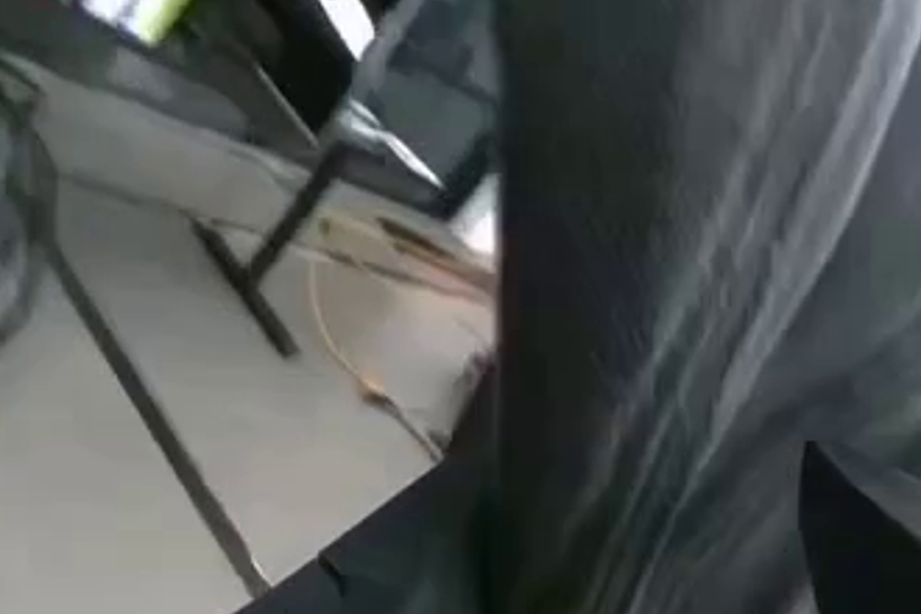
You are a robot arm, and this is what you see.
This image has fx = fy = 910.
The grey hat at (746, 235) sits 3 cm from the gripper's fingertips.
